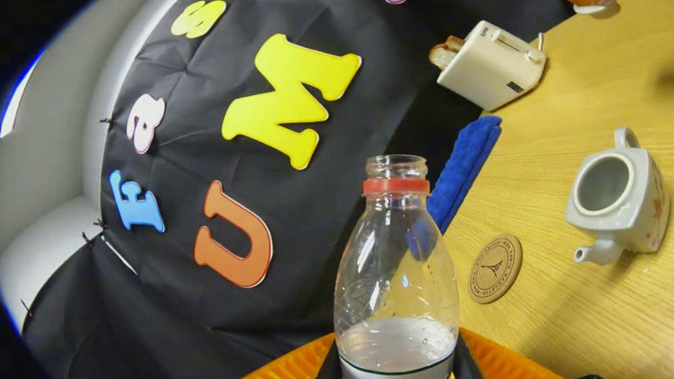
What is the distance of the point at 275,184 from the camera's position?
67.2 centimetres

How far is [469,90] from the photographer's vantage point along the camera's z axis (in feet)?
1.56

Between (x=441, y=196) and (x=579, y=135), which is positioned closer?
(x=579, y=135)

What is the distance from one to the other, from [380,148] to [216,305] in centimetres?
72.6

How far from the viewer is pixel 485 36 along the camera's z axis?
0.32 meters

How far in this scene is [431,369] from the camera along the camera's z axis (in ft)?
0.25

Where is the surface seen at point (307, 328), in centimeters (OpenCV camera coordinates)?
(-11.1, 46.2, 70.4)

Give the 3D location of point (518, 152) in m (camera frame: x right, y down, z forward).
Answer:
(0.268, -0.075, 0.338)

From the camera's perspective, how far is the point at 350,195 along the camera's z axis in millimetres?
621

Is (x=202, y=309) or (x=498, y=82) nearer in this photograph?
(x=498, y=82)

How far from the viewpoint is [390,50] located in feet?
1.83

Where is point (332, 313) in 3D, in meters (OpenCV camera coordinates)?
(-0.028, 0.390, 0.683)

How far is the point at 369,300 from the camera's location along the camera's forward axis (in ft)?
0.29

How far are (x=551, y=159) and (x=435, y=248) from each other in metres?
0.28

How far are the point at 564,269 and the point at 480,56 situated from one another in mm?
383

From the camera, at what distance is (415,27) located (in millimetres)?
535

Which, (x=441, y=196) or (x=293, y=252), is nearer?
(x=441, y=196)

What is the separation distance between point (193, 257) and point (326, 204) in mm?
503

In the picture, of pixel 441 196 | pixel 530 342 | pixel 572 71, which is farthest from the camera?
pixel 441 196

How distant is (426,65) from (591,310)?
2.033ft

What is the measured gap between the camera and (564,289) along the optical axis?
145mm

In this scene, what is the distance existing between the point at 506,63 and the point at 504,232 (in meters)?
0.31

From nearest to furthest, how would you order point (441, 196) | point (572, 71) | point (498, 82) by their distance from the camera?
point (572, 71), point (498, 82), point (441, 196)
